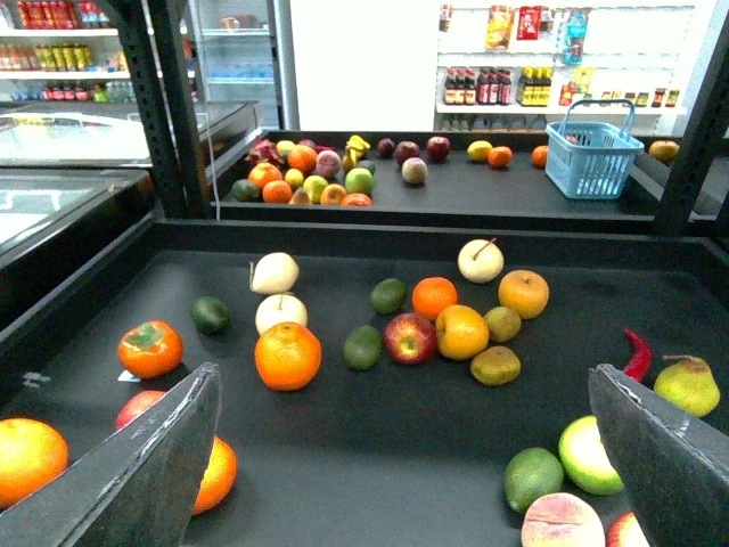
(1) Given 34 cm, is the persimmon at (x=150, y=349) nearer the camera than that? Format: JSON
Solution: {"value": false}
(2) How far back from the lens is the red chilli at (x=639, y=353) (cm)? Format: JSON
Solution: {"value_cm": 68.1}
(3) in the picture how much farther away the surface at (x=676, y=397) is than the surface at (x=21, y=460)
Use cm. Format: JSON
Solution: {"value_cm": 9.4}
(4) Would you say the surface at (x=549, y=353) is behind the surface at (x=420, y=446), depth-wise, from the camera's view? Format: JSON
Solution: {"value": true}
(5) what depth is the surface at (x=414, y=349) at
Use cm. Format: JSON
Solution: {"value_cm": 68.4}
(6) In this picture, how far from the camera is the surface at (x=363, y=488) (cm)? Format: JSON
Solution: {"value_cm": 53.3}
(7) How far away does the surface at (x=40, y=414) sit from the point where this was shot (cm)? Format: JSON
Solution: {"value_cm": 63.0}
